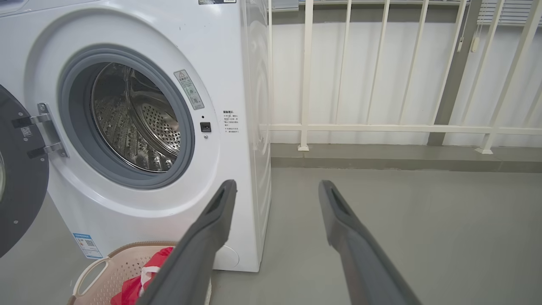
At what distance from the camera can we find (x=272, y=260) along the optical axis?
69.0 cm

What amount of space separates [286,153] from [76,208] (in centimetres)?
104.3

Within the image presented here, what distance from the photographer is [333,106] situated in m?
1.33

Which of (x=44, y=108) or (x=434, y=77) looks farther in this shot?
(x=434, y=77)

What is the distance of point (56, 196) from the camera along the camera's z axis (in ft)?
1.85

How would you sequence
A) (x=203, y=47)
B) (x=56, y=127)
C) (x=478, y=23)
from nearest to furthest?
(x=203, y=47)
(x=56, y=127)
(x=478, y=23)

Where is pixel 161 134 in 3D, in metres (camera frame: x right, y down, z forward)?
(-0.450, -0.145, 0.849)

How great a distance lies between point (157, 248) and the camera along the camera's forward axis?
58.5cm

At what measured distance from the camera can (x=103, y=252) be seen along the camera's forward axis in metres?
0.65

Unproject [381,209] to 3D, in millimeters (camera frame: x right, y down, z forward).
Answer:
(490, 176, 917)

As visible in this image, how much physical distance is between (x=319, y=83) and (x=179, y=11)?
3.516 feet

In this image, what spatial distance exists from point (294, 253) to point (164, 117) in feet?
2.34

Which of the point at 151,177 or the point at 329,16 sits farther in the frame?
the point at 329,16

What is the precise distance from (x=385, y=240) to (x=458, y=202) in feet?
1.62

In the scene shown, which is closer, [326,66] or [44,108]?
[44,108]

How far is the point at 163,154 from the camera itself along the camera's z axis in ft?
2.78

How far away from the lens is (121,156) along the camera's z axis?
60.9cm

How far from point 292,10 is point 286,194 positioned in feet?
3.22

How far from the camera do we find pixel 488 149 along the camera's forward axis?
1.26 meters

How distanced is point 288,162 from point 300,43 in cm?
69.6

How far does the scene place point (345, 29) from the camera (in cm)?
114.0

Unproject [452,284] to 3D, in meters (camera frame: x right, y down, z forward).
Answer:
(0.529, 0.334, 0.584)

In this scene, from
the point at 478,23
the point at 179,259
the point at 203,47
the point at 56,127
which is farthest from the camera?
the point at 478,23
